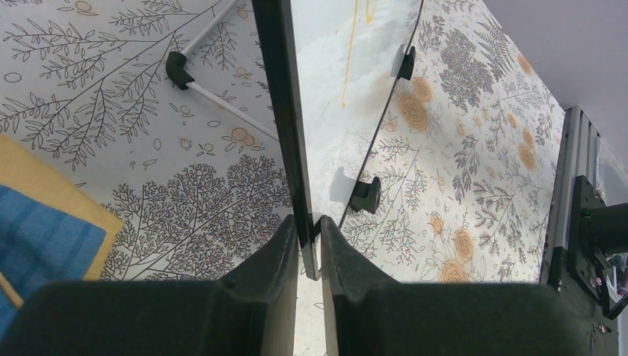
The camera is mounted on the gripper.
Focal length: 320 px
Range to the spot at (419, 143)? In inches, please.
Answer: 12.7 in, roughly.
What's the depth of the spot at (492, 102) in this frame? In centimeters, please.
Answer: Depth: 44.0 cm.
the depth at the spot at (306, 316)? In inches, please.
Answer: Estimated at 7.9 in.
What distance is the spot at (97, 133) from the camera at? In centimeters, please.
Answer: That's 17.4 cm.
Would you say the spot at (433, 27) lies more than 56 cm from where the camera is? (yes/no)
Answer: No
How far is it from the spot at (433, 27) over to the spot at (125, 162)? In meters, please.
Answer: Somewhere around 0.407 m.
